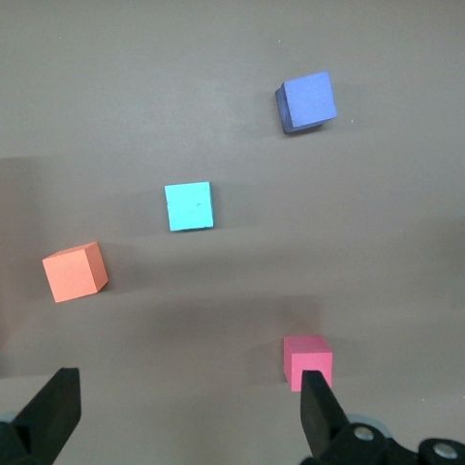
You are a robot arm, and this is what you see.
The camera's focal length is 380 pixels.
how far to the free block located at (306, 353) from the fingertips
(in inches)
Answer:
The gap is 16.0 in.
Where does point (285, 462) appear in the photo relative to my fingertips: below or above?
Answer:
In the photo, point (285, 462) is below the fingertips.
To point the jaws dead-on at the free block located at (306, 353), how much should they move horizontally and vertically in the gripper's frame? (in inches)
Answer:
Go 5.4 in to the right and 5.3 in down.
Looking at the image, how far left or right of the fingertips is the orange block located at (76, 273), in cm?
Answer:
My estimate is 17.8 cm to the left.
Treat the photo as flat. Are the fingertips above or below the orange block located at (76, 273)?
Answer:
In the photo, the fingertips are below the orange block located at (76, 273).
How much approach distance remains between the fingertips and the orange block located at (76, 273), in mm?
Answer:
The orange block located at (76, 273): 338 mm.
